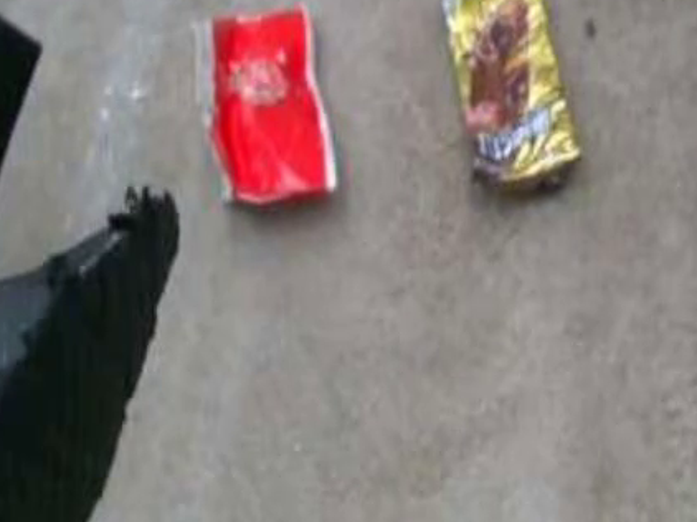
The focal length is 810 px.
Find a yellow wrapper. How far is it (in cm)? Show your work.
Location: (497, 22)
Edges: (452, 65), (551, 42)
Size in pixels = √((551 − 452)² + (65 − 42)²) = 102 px
Actual size ≈ 7.3 cm
Depth = focal length × actual size ÷ size in pixels = 810 × 7.3 ÷ 102 = 58.0 cm
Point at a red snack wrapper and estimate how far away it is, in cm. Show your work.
Location: (266, 116)
Edges: (248, 16), (280, 200)
Size in pixels = √((280 − 248)² + (200 − 16)²) = 187 px
Actual size ≈ 14.0 cm
Depth = focal length × actual size ÷ size in pixels = 810 × 14.0 ÷ 187 = 60.6 cm
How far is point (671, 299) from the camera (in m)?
0.486
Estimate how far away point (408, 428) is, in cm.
48.5
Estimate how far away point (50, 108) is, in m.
0.702
